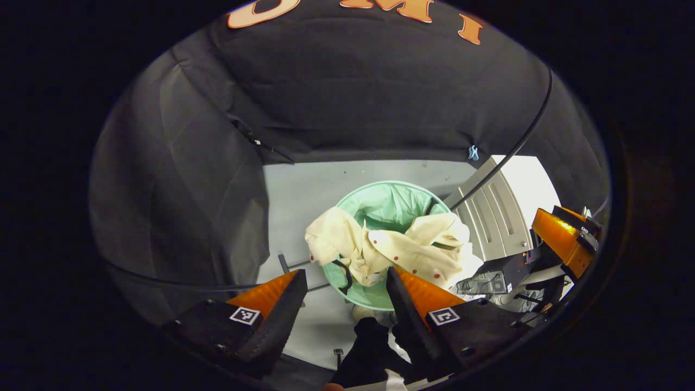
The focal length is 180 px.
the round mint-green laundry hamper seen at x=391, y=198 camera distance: 21.5 in
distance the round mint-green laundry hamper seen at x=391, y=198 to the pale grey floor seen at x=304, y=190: 23.5 in
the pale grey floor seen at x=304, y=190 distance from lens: 39.1 in
